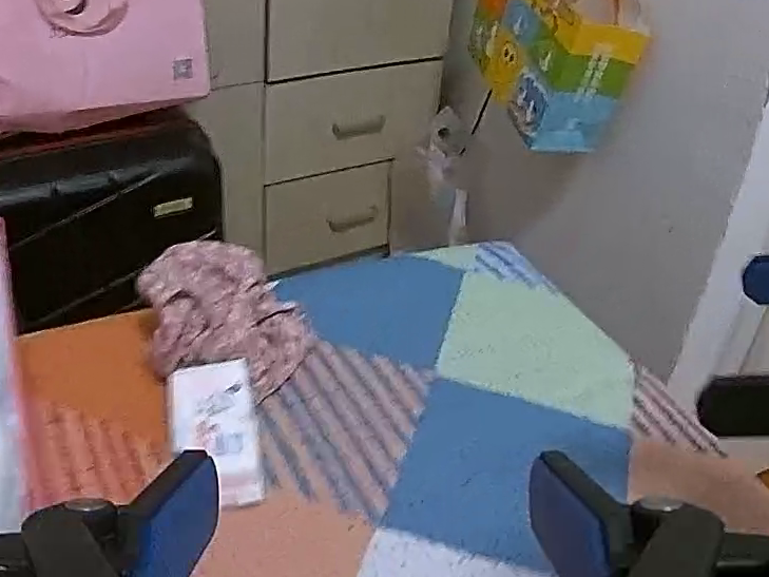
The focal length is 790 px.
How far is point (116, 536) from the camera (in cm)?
10.6
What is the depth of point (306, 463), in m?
0.409
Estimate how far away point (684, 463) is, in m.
0.425
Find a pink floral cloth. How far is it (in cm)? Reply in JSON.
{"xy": [212, 295], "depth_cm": 44.5}
